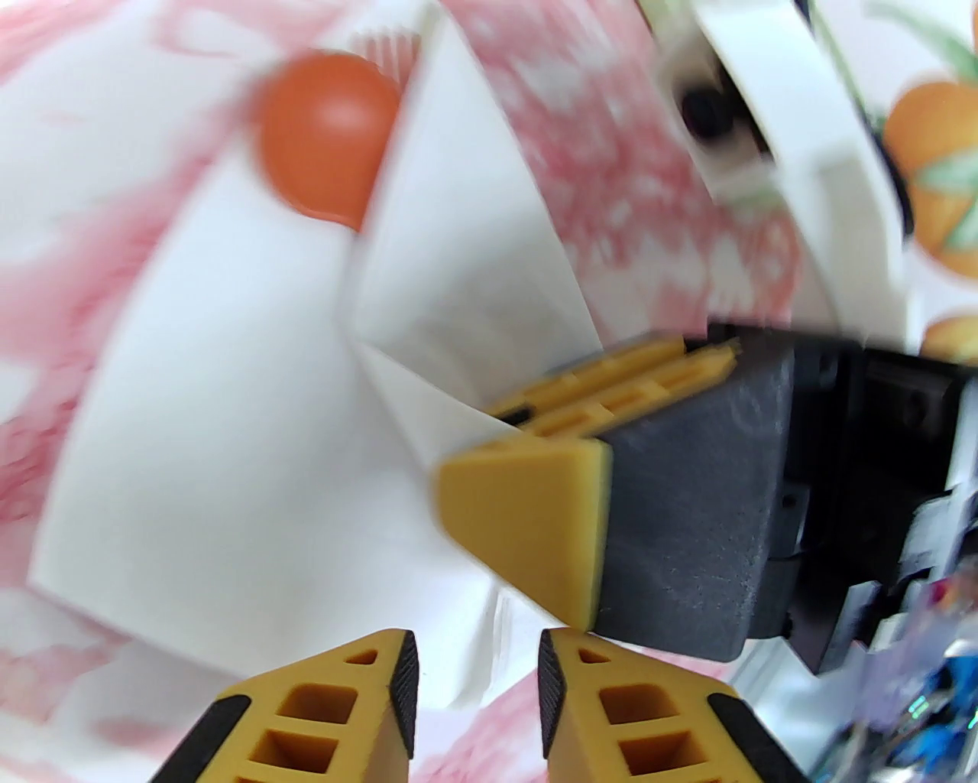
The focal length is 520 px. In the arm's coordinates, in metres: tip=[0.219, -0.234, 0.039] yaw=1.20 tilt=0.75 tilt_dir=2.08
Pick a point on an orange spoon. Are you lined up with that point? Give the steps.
Orange spoon: at (327, 110)
Going straight down, the gripper lands at: (376, 587)
Error right in the image ≈ -0.023 m
Error up in the image ≈ 0.112 m
Image right, in the arm's axes = (cos(yaw), sin(yaw)) = (cos(1.20), sin(1.20)) = (0.362, 0.932)
Image up, in the arm's axes = (-sin(yaw), cos(yaw)) = (-0.932, 0.362)
Move = error right × image right + error up × image up = -0.023 × (0.362, 0.932) + 0.112 × (-0.932, 0.362) = (-0.113, 0.019) m
Goal = tip + move = (0.219, -0.234) + (-0.113, 0.019) = (0.106, -0.215) m
Distance to move = √((-0.113)² + 0.019²) = 0.115 m
Lined up (within 0.02 m)? 0.115 ≥ 0.02, so no
